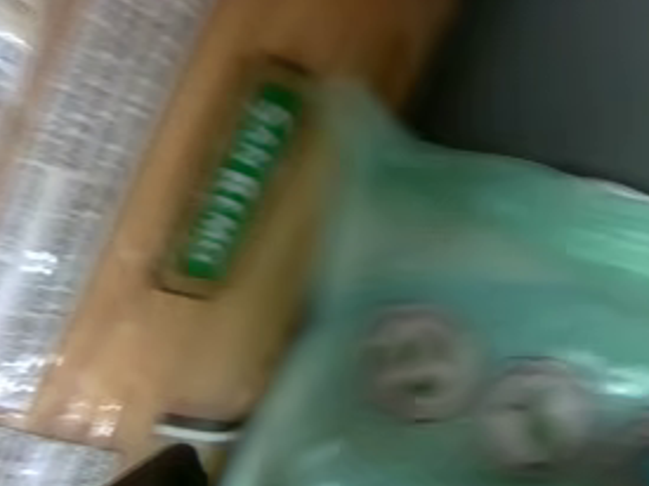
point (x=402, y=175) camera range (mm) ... 102
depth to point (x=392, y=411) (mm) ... 103
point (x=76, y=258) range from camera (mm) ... 102
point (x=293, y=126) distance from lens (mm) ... 100
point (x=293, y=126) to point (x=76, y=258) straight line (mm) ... 31
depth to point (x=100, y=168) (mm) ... 97
